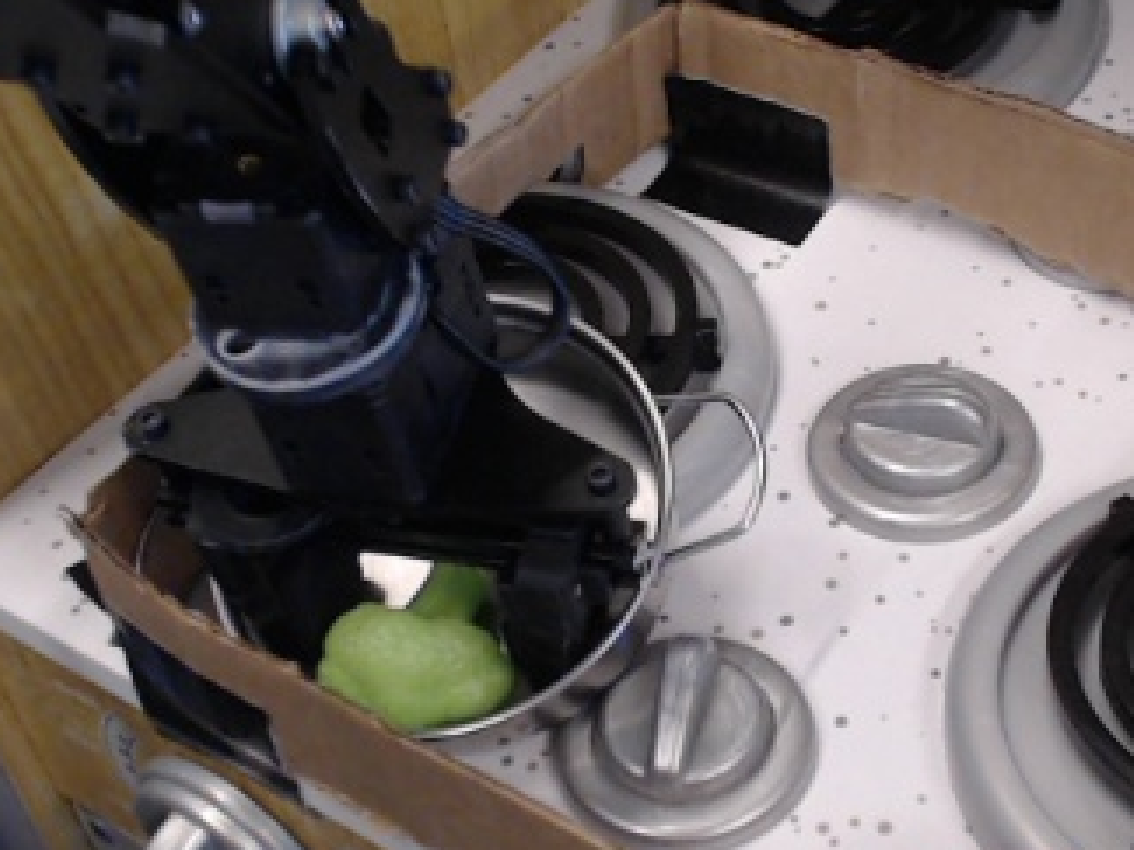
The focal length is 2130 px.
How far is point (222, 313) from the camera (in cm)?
35.7
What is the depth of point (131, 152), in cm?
34.3
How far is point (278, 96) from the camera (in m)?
0.311
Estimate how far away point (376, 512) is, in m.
0.394
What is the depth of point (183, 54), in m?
0.281
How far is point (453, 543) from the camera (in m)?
0.412
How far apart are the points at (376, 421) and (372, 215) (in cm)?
4.6
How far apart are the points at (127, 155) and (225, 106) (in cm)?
4.7
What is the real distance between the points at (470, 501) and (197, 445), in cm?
5.8
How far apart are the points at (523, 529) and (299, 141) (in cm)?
9.9
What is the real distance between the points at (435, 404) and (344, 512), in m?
0.027
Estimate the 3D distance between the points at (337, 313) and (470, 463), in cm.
5.4
